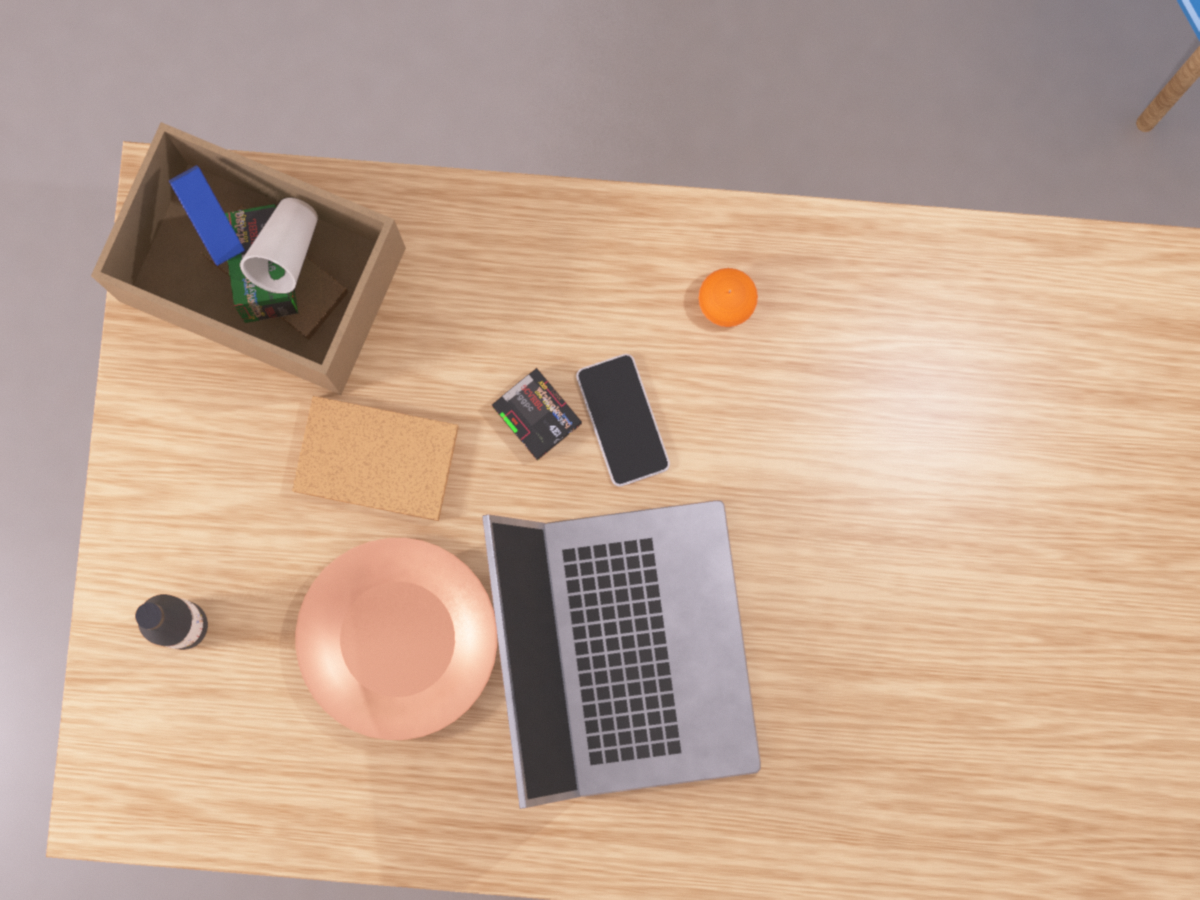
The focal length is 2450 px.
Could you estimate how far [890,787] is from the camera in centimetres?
296.2

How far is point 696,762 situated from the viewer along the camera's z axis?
2.954 m

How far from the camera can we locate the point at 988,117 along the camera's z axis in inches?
146.31

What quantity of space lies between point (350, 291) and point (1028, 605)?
3.008ft

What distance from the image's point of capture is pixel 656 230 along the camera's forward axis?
3.044m

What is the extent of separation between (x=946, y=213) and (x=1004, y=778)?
69.8 centimetres

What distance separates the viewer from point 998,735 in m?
2.969

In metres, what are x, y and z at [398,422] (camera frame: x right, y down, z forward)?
(-0.246, -0.034, 2.996)

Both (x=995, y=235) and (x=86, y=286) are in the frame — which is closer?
(x=995, y=235)

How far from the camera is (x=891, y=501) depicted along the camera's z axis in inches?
118.24

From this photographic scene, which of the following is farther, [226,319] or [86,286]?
[86,286]

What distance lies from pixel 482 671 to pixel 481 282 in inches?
18.94

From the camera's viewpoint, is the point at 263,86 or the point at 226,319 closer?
the point at 226,319

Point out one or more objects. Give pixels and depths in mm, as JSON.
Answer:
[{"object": "block", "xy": [206, 215], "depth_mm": 2889}]

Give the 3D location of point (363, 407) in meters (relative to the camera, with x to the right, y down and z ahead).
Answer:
(-0.289, -0.052, 2.998)

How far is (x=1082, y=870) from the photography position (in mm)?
2950

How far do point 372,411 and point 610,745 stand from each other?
0.499 metres

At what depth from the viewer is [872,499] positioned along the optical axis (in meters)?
3.004
